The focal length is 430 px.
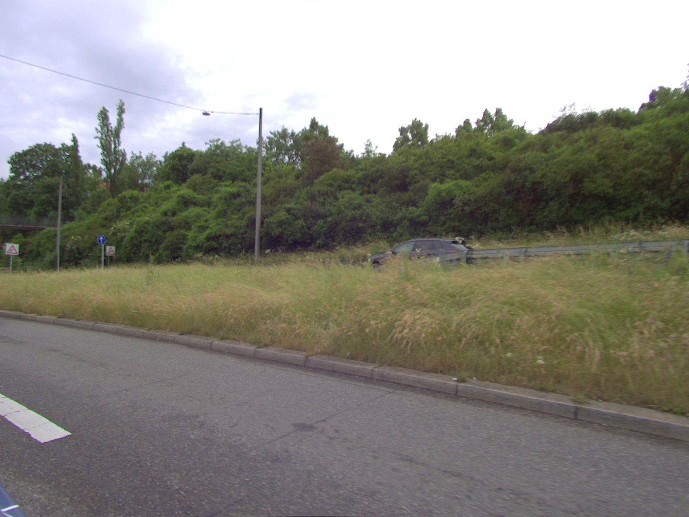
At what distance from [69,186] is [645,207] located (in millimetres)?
83417

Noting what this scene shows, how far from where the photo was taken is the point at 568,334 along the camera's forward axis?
210 inches

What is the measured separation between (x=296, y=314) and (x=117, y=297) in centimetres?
582

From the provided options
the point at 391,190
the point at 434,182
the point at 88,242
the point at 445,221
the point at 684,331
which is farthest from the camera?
the point at 88,242

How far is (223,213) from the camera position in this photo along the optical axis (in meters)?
37.4

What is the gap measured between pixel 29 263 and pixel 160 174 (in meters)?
21.7

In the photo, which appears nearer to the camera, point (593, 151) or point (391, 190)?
point (593, 151)

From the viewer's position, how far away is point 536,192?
72.4 ft

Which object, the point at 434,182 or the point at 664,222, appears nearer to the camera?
the point at 664,222

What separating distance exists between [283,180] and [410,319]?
37.5 metres

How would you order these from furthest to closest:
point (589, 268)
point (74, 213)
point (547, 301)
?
point (74, 213) > point (589, 268) > point (547, 301)

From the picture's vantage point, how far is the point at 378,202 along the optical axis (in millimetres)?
26851

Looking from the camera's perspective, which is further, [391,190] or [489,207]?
[391,190]

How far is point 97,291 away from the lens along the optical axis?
1206 cm

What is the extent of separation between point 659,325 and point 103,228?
55605 millimetres

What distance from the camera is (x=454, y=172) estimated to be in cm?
2779

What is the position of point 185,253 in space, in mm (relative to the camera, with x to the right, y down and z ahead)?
(-13561, -412, 35727)

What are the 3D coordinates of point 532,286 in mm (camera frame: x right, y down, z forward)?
(2604, 379, 6160)

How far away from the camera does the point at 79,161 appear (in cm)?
6796

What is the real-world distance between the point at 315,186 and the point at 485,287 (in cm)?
2648

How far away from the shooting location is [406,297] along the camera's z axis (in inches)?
299

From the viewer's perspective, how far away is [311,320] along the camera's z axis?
7.29 m

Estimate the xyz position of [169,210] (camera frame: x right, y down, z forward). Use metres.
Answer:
(-17.53, -4.65, 41.99)
